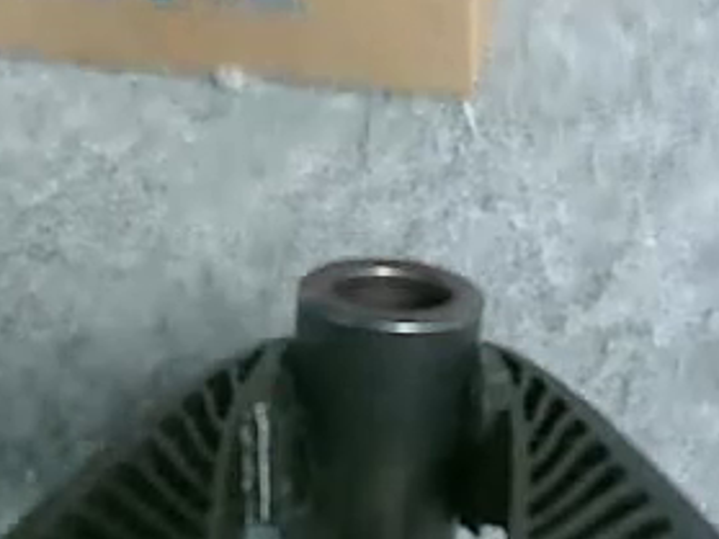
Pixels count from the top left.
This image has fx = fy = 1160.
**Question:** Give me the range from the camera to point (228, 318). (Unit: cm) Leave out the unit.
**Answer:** 21.0

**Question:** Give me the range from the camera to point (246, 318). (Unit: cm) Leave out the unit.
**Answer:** 21.0

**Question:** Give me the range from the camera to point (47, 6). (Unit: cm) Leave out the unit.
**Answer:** 23.3

